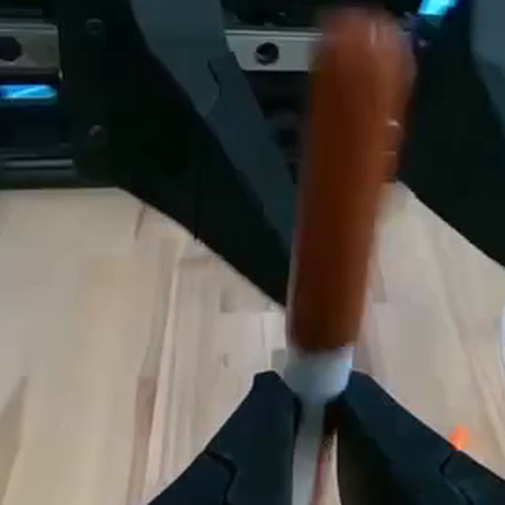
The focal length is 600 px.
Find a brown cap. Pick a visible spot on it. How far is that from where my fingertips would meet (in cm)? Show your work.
Where the fingertips would meet: at (318, 398), depth ≈ 10.9 cm
Brown cap: at (362, 70), depth ≈ 6.8 cm
Ahead = object depth − fingertip depth = 6.8 − 10.9 = -4.1 cm
Right of the fingertips ≈ 0.1 cm
Down from the fingertips ≈ -4.4 cm
Distance = √(ahead² + right² + down²) = √((-4.1)² + 0.1² + (-4.4)²) = 6.0 cm
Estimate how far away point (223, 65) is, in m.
0.108
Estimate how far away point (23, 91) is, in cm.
15.2
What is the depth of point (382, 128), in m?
0.072
